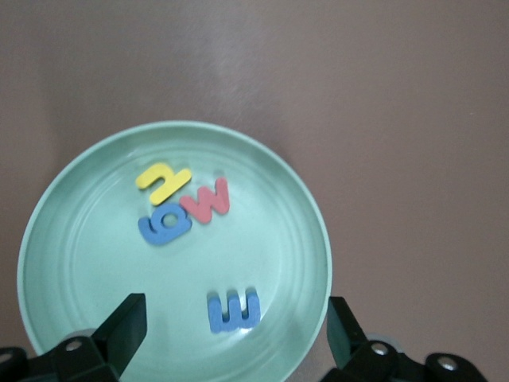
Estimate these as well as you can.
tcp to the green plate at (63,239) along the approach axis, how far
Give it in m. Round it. Close to 0.04 meters.
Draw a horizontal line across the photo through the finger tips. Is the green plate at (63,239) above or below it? In the photo, the green plate at (63,239) is above the finger tips.
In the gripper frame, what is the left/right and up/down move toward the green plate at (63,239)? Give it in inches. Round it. Shift 5 inches to the left and 1 inch up.
